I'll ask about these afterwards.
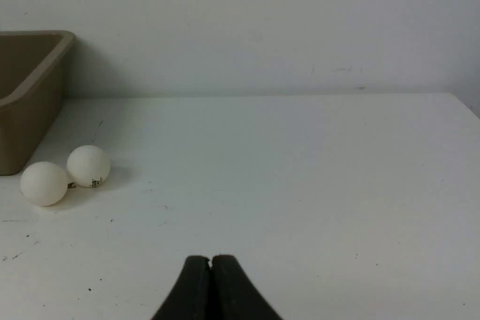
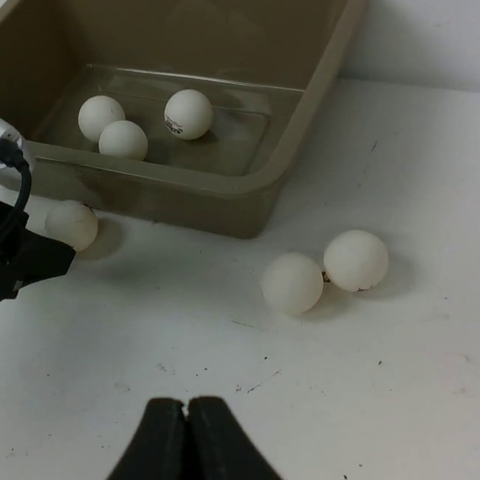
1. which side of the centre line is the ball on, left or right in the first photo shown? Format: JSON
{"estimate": "left"}
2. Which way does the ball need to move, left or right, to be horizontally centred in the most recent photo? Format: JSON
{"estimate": "left"}
